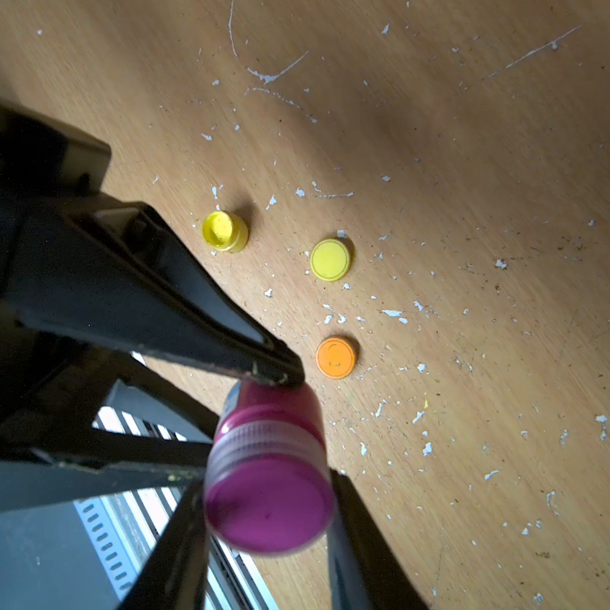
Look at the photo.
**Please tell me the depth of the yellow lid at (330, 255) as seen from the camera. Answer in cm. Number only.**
27.9

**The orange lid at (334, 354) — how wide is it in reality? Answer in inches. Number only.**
1.3

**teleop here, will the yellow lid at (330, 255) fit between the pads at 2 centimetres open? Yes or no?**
No.

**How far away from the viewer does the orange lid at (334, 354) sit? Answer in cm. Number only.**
28.2

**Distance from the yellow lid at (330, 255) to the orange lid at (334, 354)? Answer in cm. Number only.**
7.6

